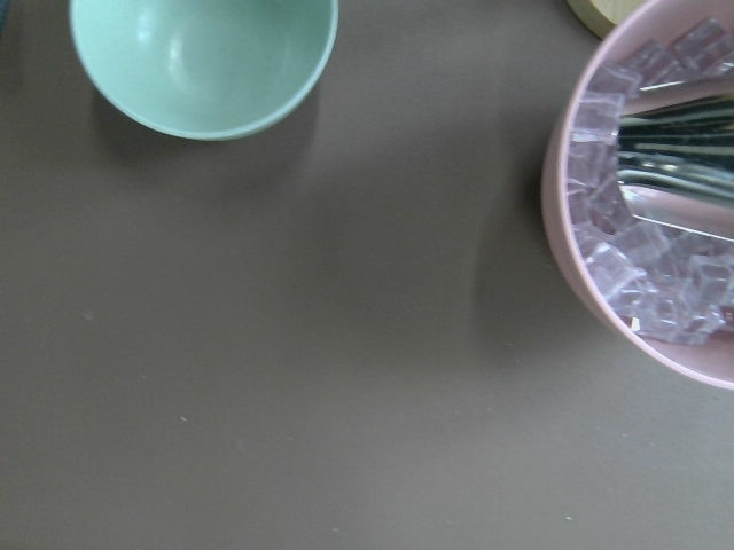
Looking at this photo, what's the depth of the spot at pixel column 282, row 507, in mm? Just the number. 325
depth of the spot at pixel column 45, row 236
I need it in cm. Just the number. 32.3
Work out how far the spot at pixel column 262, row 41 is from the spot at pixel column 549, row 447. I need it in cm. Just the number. 31.0
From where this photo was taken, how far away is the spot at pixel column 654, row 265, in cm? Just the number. 27.6
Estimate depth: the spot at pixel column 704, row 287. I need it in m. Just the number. 0.284
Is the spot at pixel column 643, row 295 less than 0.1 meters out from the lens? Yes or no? No
